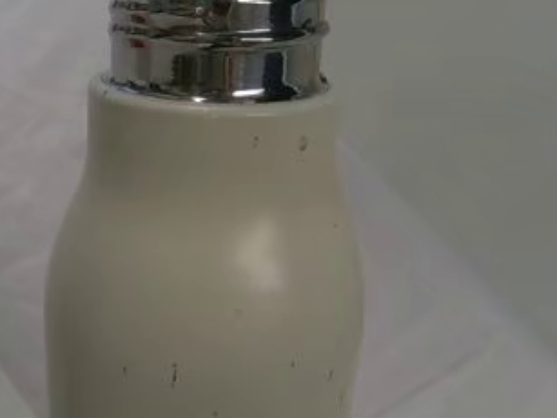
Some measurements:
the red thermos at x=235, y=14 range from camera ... not visible
depth to the thermos at x=205, y=333 ... 0.125 m
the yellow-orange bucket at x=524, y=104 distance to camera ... yellow-orange bucket not visible
distance between the point at x=136, y=400 and the point at x=454, y=388 ... 0.437 m
lens-to-point at x=144, y=240 distance ... 0.125 m
